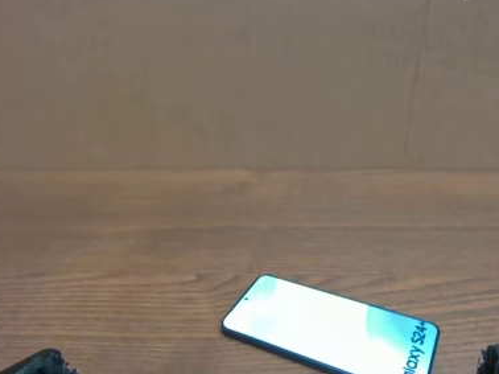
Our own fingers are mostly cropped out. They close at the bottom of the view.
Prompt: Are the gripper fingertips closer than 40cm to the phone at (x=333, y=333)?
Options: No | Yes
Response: Yes

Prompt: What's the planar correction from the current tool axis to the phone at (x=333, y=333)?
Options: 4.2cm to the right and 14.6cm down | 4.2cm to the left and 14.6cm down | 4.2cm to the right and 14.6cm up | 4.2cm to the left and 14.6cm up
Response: 4.2cm to the right and 14.6cm down

